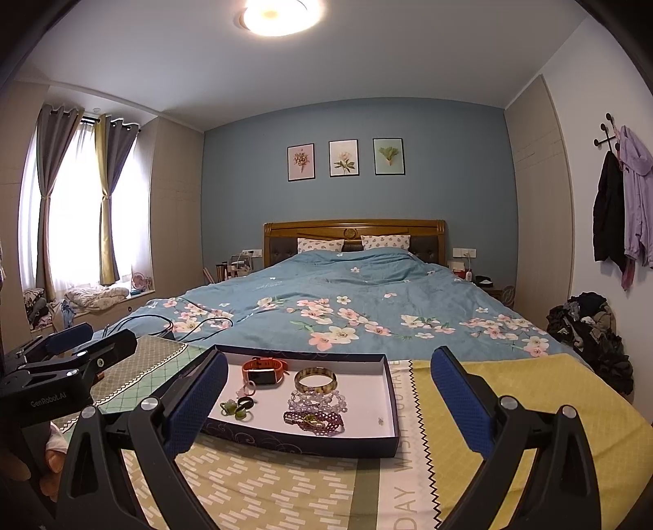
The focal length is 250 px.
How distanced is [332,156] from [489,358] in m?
2.370

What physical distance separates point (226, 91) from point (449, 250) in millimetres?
2727

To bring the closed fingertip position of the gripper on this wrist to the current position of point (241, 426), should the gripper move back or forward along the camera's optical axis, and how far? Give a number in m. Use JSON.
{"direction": "forward", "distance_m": 0.086}

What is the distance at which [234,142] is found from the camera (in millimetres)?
2541

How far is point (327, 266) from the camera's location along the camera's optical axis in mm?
1938

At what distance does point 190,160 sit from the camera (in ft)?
8.022

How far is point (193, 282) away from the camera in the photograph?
272.2cm

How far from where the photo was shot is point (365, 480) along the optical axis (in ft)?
0.583

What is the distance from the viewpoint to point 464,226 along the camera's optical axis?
216.7 cm

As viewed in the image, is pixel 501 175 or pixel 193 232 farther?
pixel 193 232

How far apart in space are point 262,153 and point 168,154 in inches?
43.29

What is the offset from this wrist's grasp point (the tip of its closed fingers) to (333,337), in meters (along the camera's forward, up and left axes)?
(0.540, -0.112, -0.013)

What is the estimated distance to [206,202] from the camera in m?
2.748

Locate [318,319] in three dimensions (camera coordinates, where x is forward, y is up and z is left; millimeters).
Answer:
(772, -115, 30)

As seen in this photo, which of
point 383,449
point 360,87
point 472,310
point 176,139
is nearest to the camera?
point 383,449

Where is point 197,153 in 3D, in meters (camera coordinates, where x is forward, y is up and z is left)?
(2.548, 1.621, 1.646)

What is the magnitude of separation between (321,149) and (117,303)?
2.500m

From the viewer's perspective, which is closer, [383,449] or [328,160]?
[383,449]

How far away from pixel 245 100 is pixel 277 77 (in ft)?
1.817

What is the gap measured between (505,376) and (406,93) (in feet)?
8.978

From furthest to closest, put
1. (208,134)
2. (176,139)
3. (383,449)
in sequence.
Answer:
(208,134), (176,139), (383,449)

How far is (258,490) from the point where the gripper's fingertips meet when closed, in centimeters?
16.9

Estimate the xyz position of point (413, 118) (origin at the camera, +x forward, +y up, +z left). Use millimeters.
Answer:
(2077, 1694, -879)

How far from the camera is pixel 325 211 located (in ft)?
8.049

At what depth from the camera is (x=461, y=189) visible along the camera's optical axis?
6.918ft

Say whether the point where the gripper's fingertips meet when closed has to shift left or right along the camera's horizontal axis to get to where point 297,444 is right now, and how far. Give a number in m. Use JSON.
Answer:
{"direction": "left", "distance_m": 0.032}
